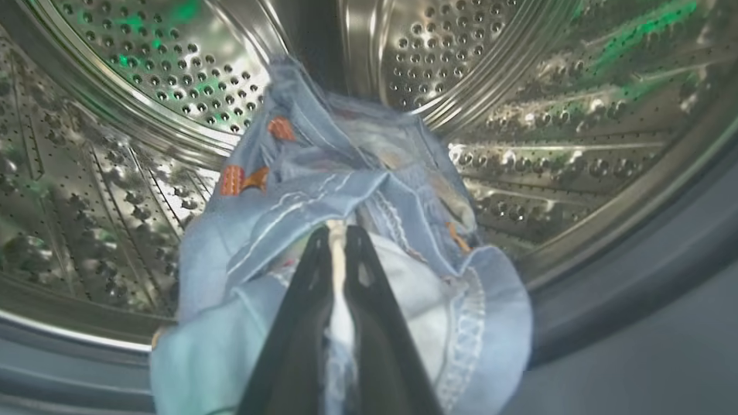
Point (360, 37) is how far from the camera? (Unit: m) Round it. Answer: 0.34m
Point (583, 50) is how far from the camera? (Unit: m) Round it. Answer: 0.31m
Point (569, 341) is how far from the camera? (Unit: m) Round it. Answer: 0.14m
Point (514, 222) is how far from the camera? (Unit: m) Round it. Answer: 0.32m
Point (86, 1) is how far from the camera? (Unit: m) Round it. Answer: 0.31m
